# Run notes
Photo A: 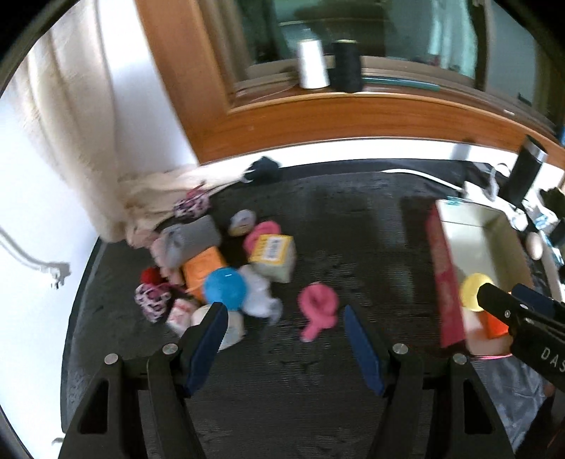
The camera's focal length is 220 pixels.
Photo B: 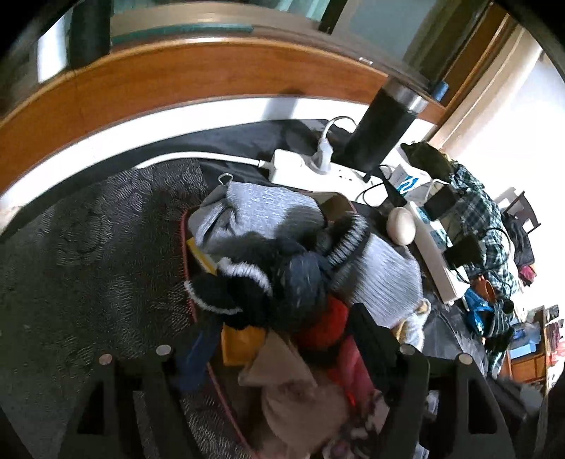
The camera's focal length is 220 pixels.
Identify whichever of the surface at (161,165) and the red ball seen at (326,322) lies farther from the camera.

The surface at (161,165)

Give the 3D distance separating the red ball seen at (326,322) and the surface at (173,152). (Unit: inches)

Approx. 11.6 inches

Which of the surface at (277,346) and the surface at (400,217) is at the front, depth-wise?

The surface at (277,346)

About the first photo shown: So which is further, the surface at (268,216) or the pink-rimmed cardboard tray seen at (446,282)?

The surface at (268,216)

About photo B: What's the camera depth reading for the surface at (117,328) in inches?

Approx. 5.9 inches

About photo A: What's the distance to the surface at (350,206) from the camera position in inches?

Approx. 14.3 inches

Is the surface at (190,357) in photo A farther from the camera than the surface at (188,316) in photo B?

No

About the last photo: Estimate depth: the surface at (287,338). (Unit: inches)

Approx. 4.9 inches

